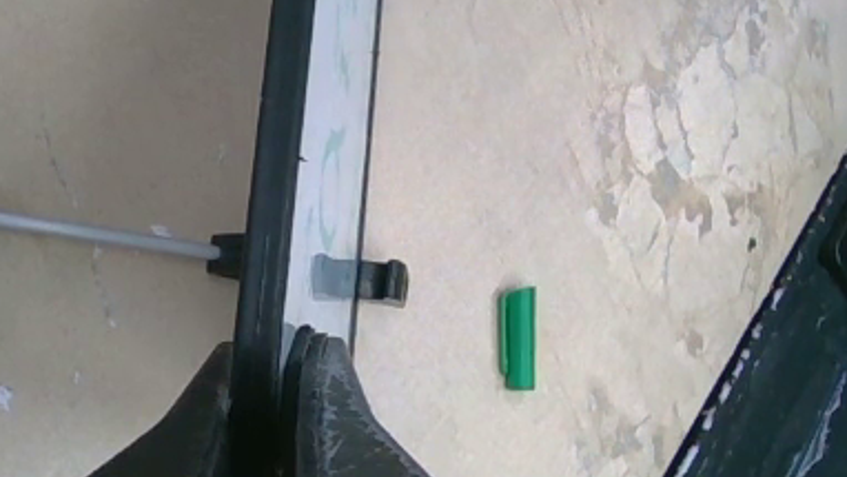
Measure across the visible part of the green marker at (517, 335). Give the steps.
True size ~ 4.0 cm
Opposite edges: (517, 289), (517, 389)
Size in the image = 389 - 289 = 100 px
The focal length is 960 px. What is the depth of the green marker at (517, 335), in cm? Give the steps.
Depth = focal length * true size / size in the image = 960 * 4.0 / 100 = 38.4 cm
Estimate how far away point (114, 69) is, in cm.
31.3
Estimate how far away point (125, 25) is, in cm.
31.8
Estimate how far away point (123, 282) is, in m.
0.301
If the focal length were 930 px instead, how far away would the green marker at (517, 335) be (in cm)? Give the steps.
Depth = focal length * true size / size in the image = 930 * 4.0 / 100 = 37.2 cm
